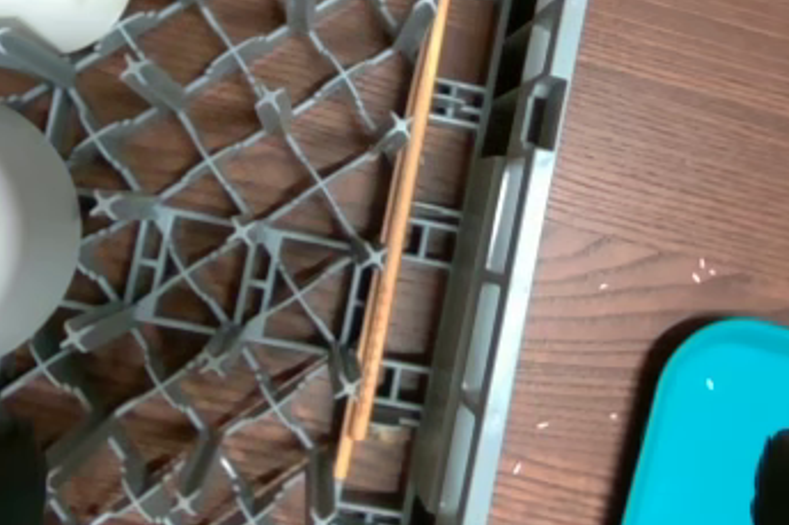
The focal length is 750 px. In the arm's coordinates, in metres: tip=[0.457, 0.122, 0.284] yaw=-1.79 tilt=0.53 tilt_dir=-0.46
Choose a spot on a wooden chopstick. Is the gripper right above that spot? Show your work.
Wooden chopstick: at (425, 81)
Spot straight below the gripper: (323, 295)
Offset right in the picture ~ 0.043 m
Offset up in the picture ~ 0.099 m
Picture right, in the arm's axes = (cos(yaw), sin(yaw)) = (cos(-1.79), sin(-1.79)) = (-0.217, -0.976)
Picture up, in the arm's axes = (-sin(yaw), cos(yaw)) = (0.976, -0.217)
Move = offset right * picture right + offset up * picture up = 0.043 * (-0.217, -0.976) + 0.099 * (0.976, -0.217) = (0.087, -0.063) m
New position = tip + move = (0.457, 0.122) + (0.087, -0.063) = (0.544, 0.059) m
Length of the move = sqrt(0.087**2 + (-0.063)**2) = 0.107 m
Lined up (within 0.02 m)? 0.107 >= 0.02, so no
